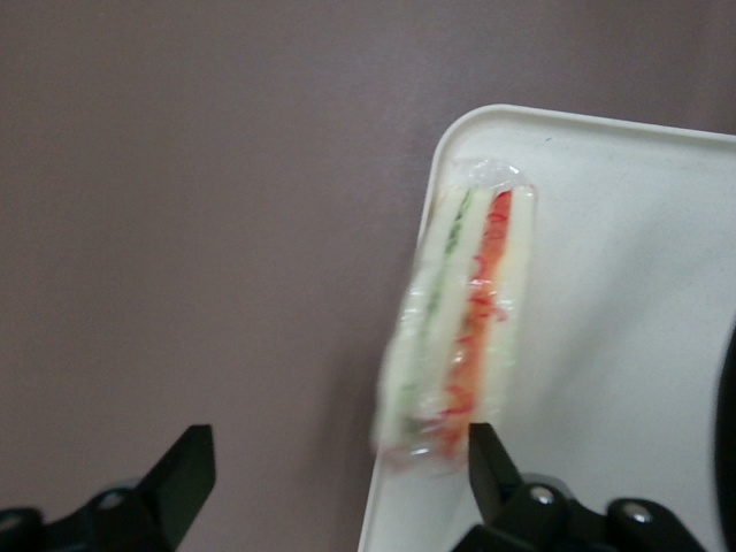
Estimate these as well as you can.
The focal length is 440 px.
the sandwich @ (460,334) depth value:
22 cm
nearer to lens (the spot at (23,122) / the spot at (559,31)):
The spot at (559,31)
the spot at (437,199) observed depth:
25 cm
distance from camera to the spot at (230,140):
27 cm
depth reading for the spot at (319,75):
26 cm
